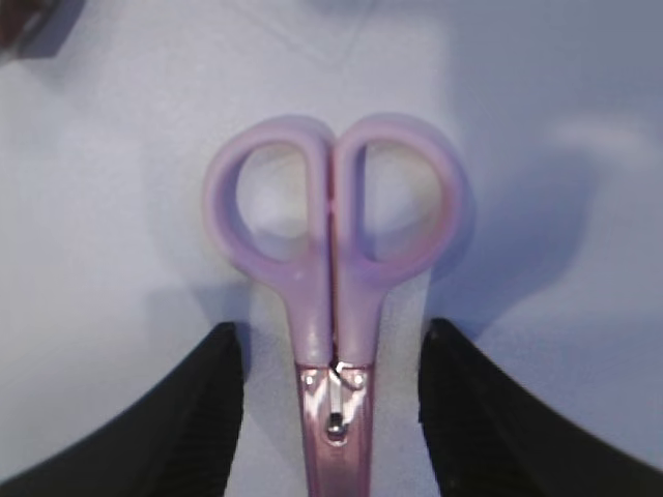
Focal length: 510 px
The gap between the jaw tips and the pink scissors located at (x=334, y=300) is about 1.3 cm.
